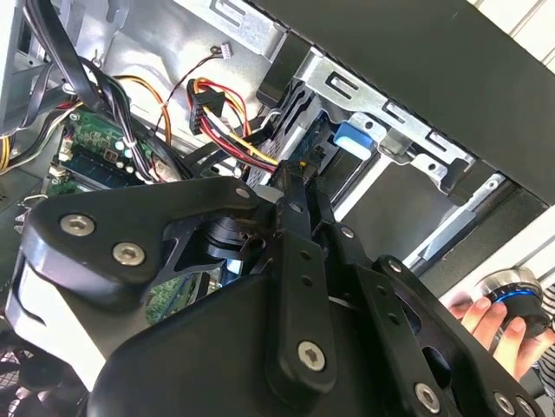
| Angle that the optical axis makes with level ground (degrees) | 60 |
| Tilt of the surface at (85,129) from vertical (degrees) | 89 |
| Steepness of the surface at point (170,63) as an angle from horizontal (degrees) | 0 |
